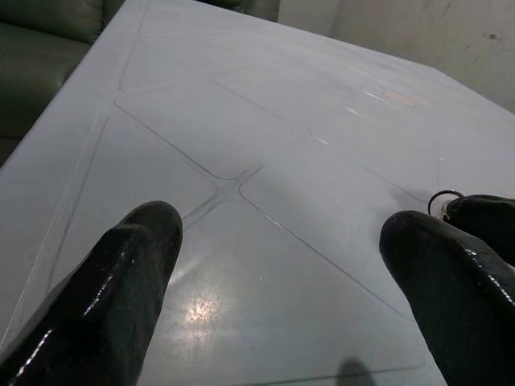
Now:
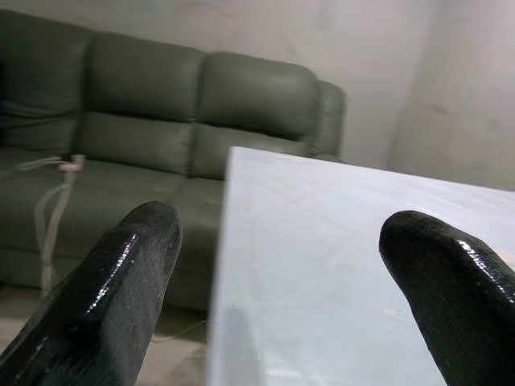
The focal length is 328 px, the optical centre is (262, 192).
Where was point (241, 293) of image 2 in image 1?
[96, 87]
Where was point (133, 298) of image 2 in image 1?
on the gripper
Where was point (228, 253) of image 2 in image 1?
[92, 59]
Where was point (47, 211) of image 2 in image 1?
out of view
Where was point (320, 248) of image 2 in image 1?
[213, 71]
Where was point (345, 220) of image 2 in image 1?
[251, 58]
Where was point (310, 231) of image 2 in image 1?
[206, 58]
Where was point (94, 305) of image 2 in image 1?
on the gripper
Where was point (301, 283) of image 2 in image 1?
[177, 90]
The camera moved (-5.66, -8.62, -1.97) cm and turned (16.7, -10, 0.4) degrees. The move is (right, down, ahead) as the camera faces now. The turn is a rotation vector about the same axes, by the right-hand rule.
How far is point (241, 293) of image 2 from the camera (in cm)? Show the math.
Same point in image 1: (96, 87)
Lens distortion: small
With the camera's turn undone = (96, 87) rotated by (-16.7, 10, -0.4) degrees = (168, 190)
Shift in y = 190 - 293 = -103 px
Pixels from centre = 190 - 192 = -2 px
Depth = (focal length · move down - pixels from centre · move ahead) / shift = (328 · (-8.62) - (-2) · (-1.97)) / (-103) = (-2827.36 - 3.94) / (-103) = -2831.3 / (-103) = 27.5 cm
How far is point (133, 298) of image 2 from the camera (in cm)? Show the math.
Same point in image 1: it moves with the camera, so can't triangulate
Estimated depth ≈ 6.7 cm
